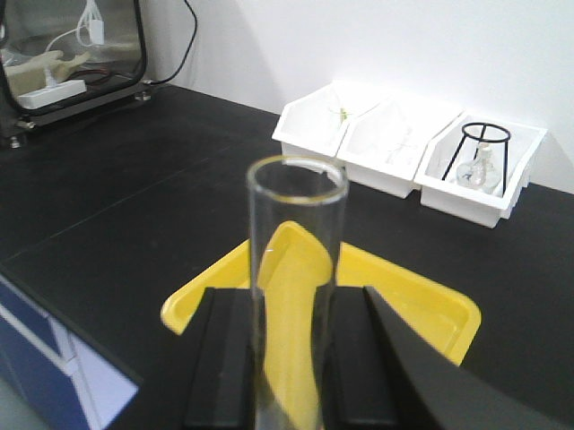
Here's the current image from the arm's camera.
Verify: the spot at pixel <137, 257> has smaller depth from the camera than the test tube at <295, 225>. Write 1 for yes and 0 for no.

0

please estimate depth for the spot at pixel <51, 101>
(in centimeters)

106.0 cm

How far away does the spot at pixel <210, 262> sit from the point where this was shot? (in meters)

0.681 m

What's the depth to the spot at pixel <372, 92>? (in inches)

39.9 in

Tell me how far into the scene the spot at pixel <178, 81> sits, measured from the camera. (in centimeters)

138.2 cm

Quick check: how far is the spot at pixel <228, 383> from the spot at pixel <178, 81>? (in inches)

55.1 in

